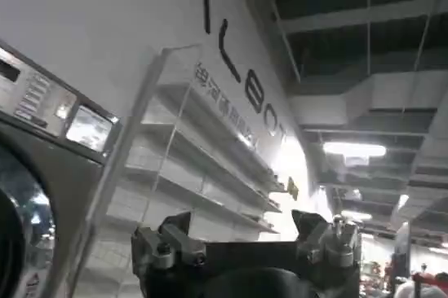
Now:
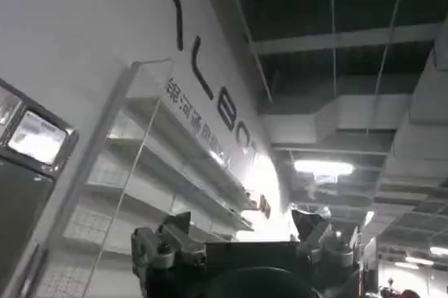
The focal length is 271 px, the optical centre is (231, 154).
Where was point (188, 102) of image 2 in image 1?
[216, 86]
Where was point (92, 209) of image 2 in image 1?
[130, 190]
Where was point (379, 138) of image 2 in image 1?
[416, 119]
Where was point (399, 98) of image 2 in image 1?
[441, 75]
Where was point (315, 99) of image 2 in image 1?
[346, 79]
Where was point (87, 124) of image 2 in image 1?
[124, 111]
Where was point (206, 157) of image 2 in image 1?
[235, 140]
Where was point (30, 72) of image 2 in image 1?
[71, 63]
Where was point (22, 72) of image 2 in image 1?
[65, 64]
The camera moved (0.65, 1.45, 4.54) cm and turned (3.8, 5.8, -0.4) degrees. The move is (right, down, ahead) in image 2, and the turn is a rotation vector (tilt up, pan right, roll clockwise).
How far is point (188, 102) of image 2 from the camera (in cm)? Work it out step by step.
Match in image 1: (216, 86)
Lens distortion: small
Without the rotation = (216, 86) rotated by (-3.8, -5.8, 0.4) degrees = (189, 104)
Shift in y = 104 - 102 = 2 px, too small to triangulate
Estimated depth ≈ 324.7 cm
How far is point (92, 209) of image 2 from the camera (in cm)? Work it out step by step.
Match in image 1: (130, 190)
Lens distortion: small
Without the rotation = (130, 190) rotated by (-3.8, -5.8, 0.4) degrees = (96, 210)
Shift in x = 96 - 92 = 4 px, too small to triangulate
Estimated depth ≈ 181.6 cm
